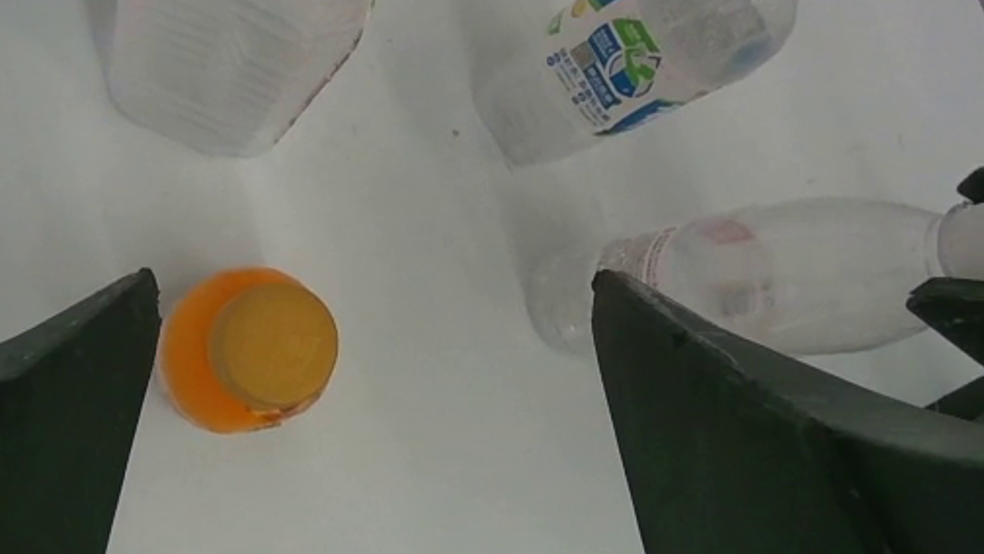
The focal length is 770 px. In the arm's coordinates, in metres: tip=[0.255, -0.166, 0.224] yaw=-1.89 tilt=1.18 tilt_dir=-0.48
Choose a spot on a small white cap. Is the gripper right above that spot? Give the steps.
Small white cap: at (971, 227)
Going straight down, the gripper lands at: (263, 332)
Error right in the picture ≈ 0.192 m
Error up in the picture ≈ 0.027 m
Picture right, in the arm's axes = (cos(yaw), sin(yaw)) = (cos(-1.89), sin(-1.89)) = (-0.314, -0.949)
Picture up, in the arm's axes = (-sin(yaw), cos(yaw)) = (0.949, -0.314)
Move = error right × picture right + error up × picture up = 0.192 × (-0.314, -0.949) + 0.027 × (0.949, -0.314) = (-0.035, -0.191) m
New position = tip + move = (0.255, -0.166) + (-0.035, -0.191) = (0.220, -0.357) m
Length of the move = √((-0.035)² + (-0.191)²) = 0.194 m
Lined up (within 0.02 m)? 0.194 ≥ 0.02, so no
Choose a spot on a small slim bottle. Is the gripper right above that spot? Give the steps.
Small slim bottle: at (811, 276)
Going straight down, the gripper lands at: (263, 332)
Error right in the picture ≈ 0.182 m
Error up in the picture ≈ 0.019 m
Picture right, in the arm's axes = (cos(yaw), sin(yaw)) = (cos(-1.89), sin(-1.89)) = (-0.314, -0.949)
Picture up, in the arm's axes = (-sin(yaw), cos(yaw)) = (0.949, -0.314)
Move = error right × picture right + error up × picture up = 0.182 × (-0.314, -0.949) + 0.019 × (0.949, -0.314) = (-0.039, -0.179) m
New position = tip + move = (0.255, -0.166) + (-0.039, -0.179) = (0.216, -0.345) m
Length of the move = √((-0.039)² + (-0.179)²) = 0.183 m
Lined up (within 0.02 m)? 0.183 ≥ 0.02, so no
